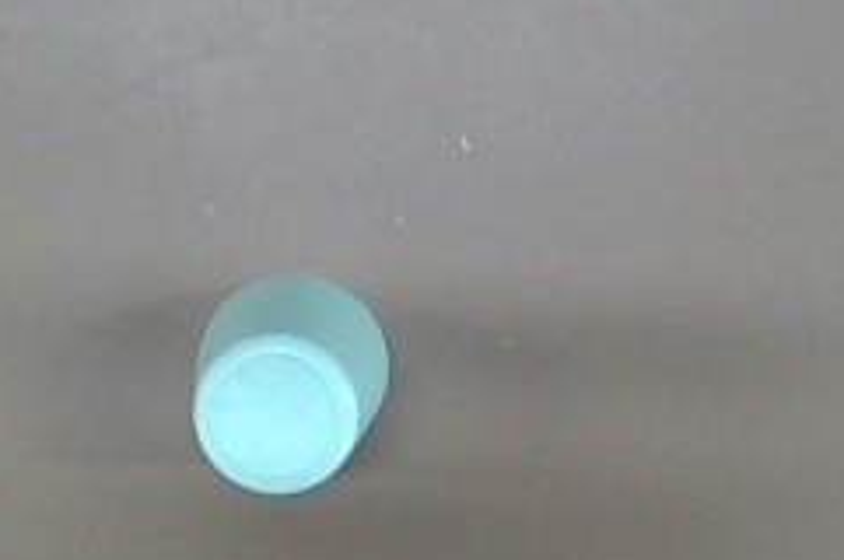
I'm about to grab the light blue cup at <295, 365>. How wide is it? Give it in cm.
7 centimetres
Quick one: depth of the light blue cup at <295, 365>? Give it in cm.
46 centimetres
